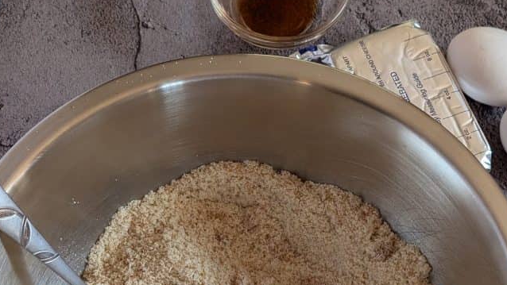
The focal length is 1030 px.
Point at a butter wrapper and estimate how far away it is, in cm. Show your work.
Location: (408, 77)
Edges: (319, 44), (489, 148)
Size in the image = √((489 - 319)² + (148 - 44)²) = 199 px
True size ≈ 12.0 cm
Distance = focal length × true size / size in the image = 1030 × 12.0 / 199 = 62.1 cm
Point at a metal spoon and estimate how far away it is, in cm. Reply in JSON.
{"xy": [36, 245], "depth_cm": 50.3}
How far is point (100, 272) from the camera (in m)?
0.572
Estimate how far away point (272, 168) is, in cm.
58.7
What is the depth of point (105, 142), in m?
0.543
